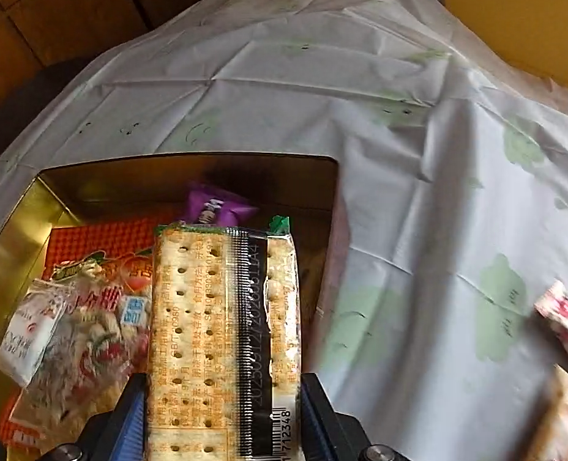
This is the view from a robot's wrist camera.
What's the distance from my viewpoint to the spot at (15,124), in cm? Use a full sentence. -> The image puts the spot at (15,124) at a depth of 53.4 centimeters.
Find the green-edged cracker pack and give the pixel. -> (219,295)
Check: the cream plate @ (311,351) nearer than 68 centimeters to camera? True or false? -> I can't find the cream plate in this picture.
